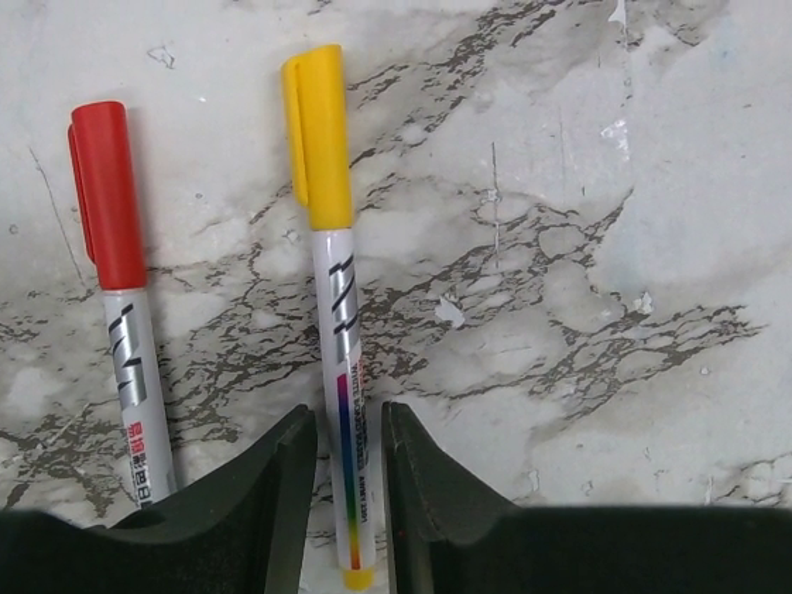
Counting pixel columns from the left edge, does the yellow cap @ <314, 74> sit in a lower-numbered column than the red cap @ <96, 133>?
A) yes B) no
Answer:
B
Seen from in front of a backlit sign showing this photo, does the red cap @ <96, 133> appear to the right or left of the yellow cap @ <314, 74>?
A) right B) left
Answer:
B
